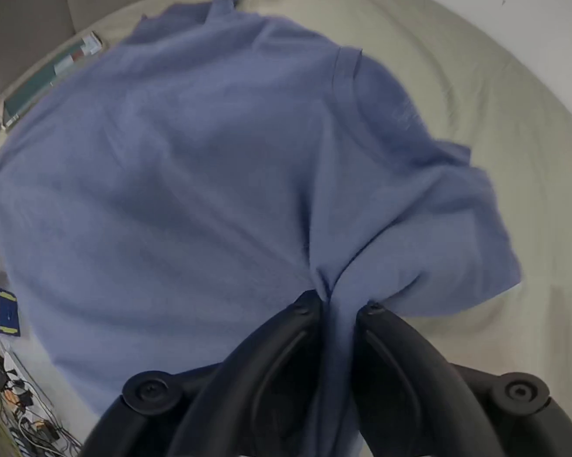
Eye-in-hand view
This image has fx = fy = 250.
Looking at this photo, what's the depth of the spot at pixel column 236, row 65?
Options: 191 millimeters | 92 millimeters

191 millimeters

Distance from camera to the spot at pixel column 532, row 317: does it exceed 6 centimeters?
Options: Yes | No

Yes

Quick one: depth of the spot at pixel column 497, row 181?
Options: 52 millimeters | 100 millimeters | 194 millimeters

194 millimeters

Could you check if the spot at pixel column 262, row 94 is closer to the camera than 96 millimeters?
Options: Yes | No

No

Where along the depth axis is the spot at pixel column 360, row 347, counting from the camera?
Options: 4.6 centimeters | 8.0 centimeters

8.0 centimeters

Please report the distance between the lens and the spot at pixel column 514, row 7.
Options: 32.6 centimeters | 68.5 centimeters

32.6 centimeters

